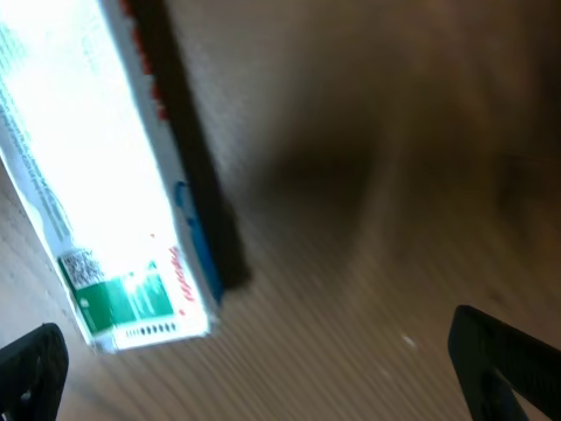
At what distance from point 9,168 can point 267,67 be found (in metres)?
0.10

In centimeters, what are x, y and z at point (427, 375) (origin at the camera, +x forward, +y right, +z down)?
(16.8, 6.2, 7.1)

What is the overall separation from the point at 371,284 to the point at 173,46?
11.7cm

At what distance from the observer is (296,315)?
0.16 metres

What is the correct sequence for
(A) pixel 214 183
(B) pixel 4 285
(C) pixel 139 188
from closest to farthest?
(C) pixel 139 188
(A) pixel 214 183
(B) pixel 4 285

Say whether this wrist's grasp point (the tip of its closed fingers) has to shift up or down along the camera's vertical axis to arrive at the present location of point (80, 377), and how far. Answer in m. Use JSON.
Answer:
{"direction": "down", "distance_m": 0.051}

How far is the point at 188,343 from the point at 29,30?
13.8cm

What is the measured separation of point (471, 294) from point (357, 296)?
0.142 feet

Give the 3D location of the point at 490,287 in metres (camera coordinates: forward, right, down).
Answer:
(0.152, 0.080, 0.029)

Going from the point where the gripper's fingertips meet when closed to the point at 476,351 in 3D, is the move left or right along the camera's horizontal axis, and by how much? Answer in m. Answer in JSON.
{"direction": "right", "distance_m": 0.050}

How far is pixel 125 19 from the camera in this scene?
0.12 m

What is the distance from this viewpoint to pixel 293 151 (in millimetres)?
141

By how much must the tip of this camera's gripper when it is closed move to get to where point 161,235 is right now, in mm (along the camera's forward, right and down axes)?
(37, -34, -26)

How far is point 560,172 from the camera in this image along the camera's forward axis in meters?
0.14

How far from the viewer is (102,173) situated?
12.6 cm

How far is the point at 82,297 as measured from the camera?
0.463 ft

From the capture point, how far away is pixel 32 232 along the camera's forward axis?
16.0 centimetres

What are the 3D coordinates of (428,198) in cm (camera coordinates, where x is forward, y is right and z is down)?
(14.3, 5.4, -0.5)

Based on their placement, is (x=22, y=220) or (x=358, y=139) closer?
(x=358, y=139)

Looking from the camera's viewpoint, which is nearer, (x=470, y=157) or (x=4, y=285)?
(x=470, y=157)

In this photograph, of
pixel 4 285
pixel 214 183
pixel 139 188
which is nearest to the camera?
pixel 139 188

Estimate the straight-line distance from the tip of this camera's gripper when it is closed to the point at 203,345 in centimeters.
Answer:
8.7

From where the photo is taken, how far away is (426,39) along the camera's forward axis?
12.6 cm

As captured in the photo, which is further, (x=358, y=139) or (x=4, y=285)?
(x=4, y=285)

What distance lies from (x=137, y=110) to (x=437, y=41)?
0.10 metres

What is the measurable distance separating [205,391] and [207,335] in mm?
34

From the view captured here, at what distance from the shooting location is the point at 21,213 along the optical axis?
15.7 cm
